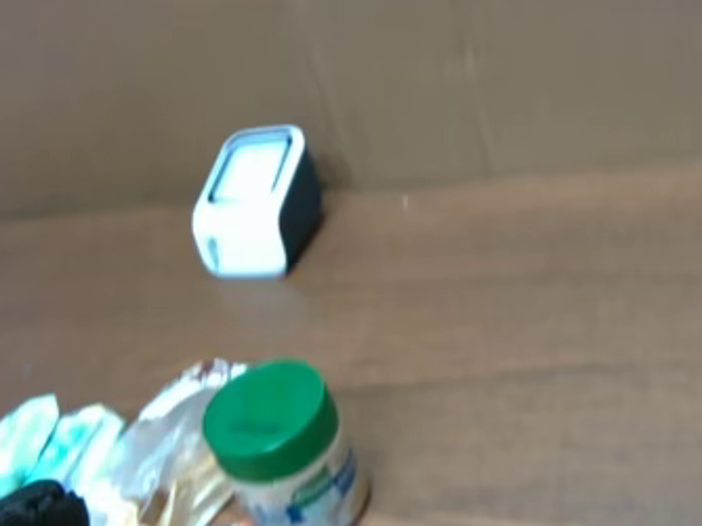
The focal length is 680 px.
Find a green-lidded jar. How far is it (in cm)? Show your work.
Pixel: (270, 419)
Endpoints: (233, 484), (342, 429)
Span in pixels = sqrt((342 - 233)^2 + (484 - 429)^2) = 122 px
Real span ≈ 5.8 cm
Distance = focal length * real span / span in pixels = 680 * 5.8 / 122 = 32.3 cm
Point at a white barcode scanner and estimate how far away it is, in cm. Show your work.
Pixel: (261, 205)
Endpoints: (197, 207), (320, 197)
Span in pixels = sqrt((320 - 197)^2 + (207 - 197)^2) = 123 px
Real span ≈ 11.2 cm
Distance = focal length * real span / span in pixels = 680 * 11.2 / 123 = 61.9 cm
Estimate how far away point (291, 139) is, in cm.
63.6
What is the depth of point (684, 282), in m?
0.475
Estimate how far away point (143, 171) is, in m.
0.788
